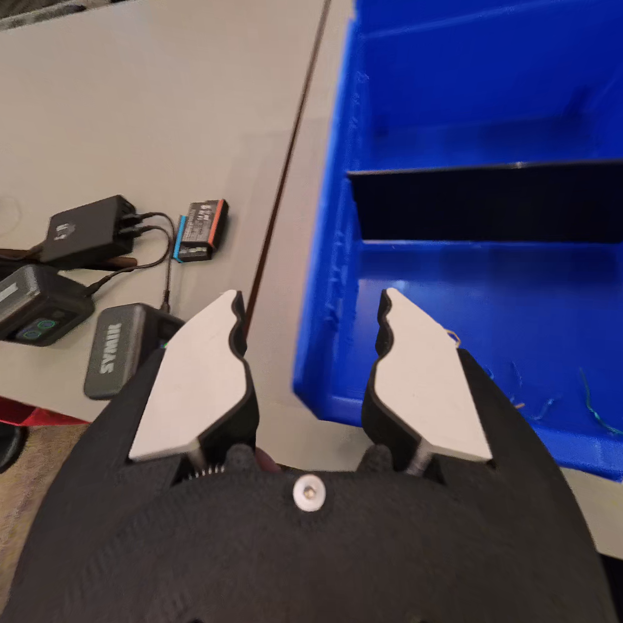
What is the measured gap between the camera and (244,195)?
30.3 cm

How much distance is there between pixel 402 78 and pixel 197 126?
0.907 ft

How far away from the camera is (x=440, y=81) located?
0.735 ft

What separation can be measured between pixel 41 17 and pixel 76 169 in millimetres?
3975

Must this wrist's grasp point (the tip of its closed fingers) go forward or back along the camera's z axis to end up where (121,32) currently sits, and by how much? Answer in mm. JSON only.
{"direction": "forward", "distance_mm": 351}

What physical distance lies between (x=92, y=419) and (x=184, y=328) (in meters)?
0.243

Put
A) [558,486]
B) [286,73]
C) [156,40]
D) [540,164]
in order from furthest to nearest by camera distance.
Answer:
[156,40] > [286,73] > [540,164] > [558,486]

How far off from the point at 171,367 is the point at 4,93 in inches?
33.63

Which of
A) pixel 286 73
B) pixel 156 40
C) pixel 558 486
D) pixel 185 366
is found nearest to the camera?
pixel 558 486

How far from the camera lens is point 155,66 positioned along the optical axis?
16.95 inches

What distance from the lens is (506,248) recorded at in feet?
0.678

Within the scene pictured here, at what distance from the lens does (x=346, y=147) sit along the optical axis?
0.171 metres

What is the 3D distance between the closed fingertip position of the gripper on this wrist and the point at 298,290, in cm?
10.4

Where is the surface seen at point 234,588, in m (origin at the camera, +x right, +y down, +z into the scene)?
(-0.011, 0.041, 0.039)

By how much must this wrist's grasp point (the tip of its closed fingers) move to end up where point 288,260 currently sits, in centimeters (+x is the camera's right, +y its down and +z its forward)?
(-2.3, -3.9, 11.5)

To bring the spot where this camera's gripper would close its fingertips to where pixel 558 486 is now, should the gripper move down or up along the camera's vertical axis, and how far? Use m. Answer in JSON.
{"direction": "down", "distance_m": 0.046}

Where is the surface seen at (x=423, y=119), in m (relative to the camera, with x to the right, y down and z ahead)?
(0.109, -0.186, 0.254)

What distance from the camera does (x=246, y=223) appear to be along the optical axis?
29.0 cm

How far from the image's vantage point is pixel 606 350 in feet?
0.562

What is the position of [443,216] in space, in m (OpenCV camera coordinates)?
(0.094, -0.068, 0.186)

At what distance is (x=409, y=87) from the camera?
0.231m

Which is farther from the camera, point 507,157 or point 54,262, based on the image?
point 54,262

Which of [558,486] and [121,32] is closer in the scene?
[558,486]

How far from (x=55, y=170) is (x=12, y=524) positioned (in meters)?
1.318

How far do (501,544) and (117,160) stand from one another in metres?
0.522

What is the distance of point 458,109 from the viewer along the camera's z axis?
24.1cm

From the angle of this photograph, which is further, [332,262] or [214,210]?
[214,210]
